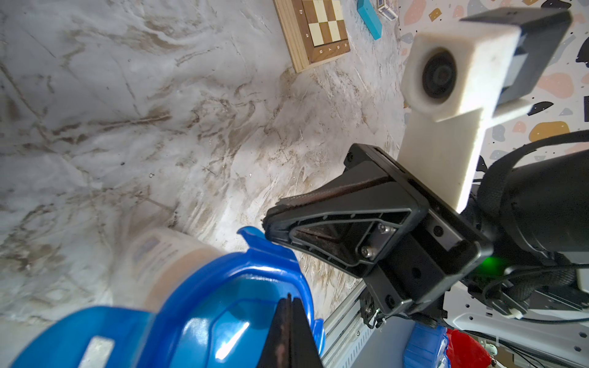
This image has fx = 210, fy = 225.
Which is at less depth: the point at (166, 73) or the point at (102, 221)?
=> point at (102, 221)
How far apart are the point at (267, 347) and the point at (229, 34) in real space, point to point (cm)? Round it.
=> 27
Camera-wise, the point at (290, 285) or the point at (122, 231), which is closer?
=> point at (290, 285)
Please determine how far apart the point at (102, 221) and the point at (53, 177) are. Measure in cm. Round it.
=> 4
